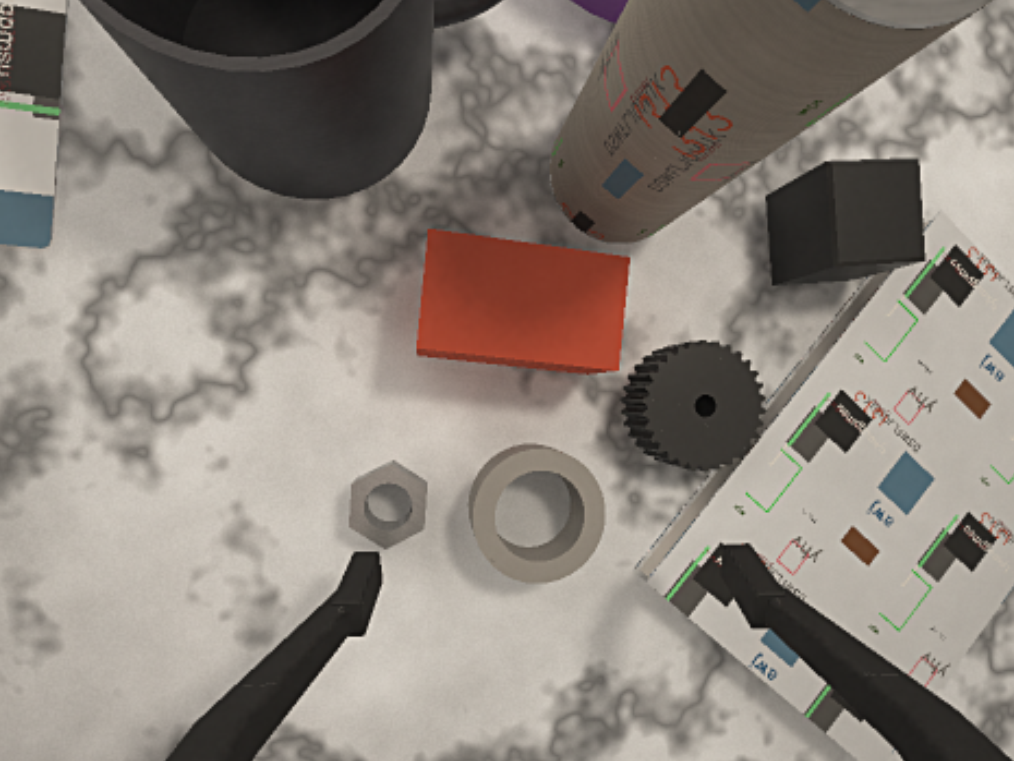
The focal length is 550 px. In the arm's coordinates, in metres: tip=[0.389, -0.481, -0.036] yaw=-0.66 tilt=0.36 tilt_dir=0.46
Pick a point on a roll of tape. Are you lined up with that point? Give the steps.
Roll of tape: at (565, 541)
Where the gripper would land: (526, 531)
Offset right in the picture ≈ 0.012 m
Offset up in the picture ≈ -0.002 m
Picture right, in the arm's axes = (cos(yaw), sin(yaw)) = (cos(-0.66), sin(-0.66)) = (0.790, -0.613)
Picture up, in the arm's axes = (-sin(yaw), cos(yaw)) = (0.613, 0.790)
Move = offset right × picture right + offset up × picture up = 0.012 × (0.790, -0.613) + (-0.002) × (0.613, 0.790) = (0.008, -0.009) m
New position = tip + move = (0.389, -0.481) + (0.008, -0.009) = (0.397, -0.490) m
Distance to move = √(0.008² + (-0.009)²) = 0.012 m
Lined up (within 0.02 m)? 0.012 < 0.02, so yes
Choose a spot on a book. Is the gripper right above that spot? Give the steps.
Book: at (886, 480)
Where the gripper would land: (526, 531)
Offset right in the picture ≈ 0.142 m
Offset up in the picture ≈ 0.015 m
Picture right, in the arm's axes = (cos(yaw), sin(yaw)) = (cos(-0.66), sin(-0.66)) = (0.790, -0.613)
Picture up, in the arm's axes = (-sin(yaw), cos(yaw)) = (0.613, 0.790)
Move = offset right × picture right + offset up × picture up = 0.142 × (0.790, -0.613) + 0.015 × (0.613, 0.790) = (0.121, -0.075) m
New position = tip + move = (0.389, -0.481) + (0.121, -0.075) = (0.510, -0.556) m
Distance to move = √(0.121² + (-0.075)²) = 0.142 m
Lined up (within 0.02 m)? 0.142 ≥ 0.02, so no
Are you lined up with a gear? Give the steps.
Gear: at (674, 404)
Where the gripper would land: (526, 531)
Offset right in the picture ≈ 0.050 m
Offset up in the picture ≈ 0.048 m
Picture right, in the arm's axes = (cos(yaw), sin(yaw)) = (cos(-0.66), sin(-0.66)) = (0.790, -0.613)
Picture up, in the arm's axes = (-sin(yaw), cos(yaw)) = (0.613, 0.790)
Move = offset right × picture right + offset up × picture up = 0.050 × (0.790, -0.613) + 0.048 × (0.613, 0.790) = (0.069, 0.007) m
New position = tip + move = (0.389, -0.481) + (0.069, 0.007) = (0.458, -0.474) m
Distance to move = √(0.069² + 0.007²) = 0.069 m
Lined up (within 0.02 m)? 0.069 ≥ 0.02, so no
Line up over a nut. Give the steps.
Nut: at (378, 526)
Where the gripper would land: (526, 531)
Offset right in the picture ≈ -0.055 m
Offset up in the picture ≈ 0.007 m
Picture right, in the arm's axes = (cos(yaw), sin(yaw)) = (cos(-0.66), sin(-0.66)) = (0.790, -0.613)
Picture up, in the arm's axes = (-sin(yaw), cos(yaw)) = (0.613, 0.790)
Move = offset right × picture right + offset up × picture up = -0.055 × (0.790, -0.613) + 0.007 × (0.613, 0.790) = (-0.039, 0.039) m
New position = tip + move = (0.389, -0.481) + (-0.039, 0.039) = (0.350, -0.442) m
Distance to move = √((-0.039)² + 0.039²) = 0.055 m
Already lined up (within 0.02 m)? 0.055 ≥ 0.02, so no
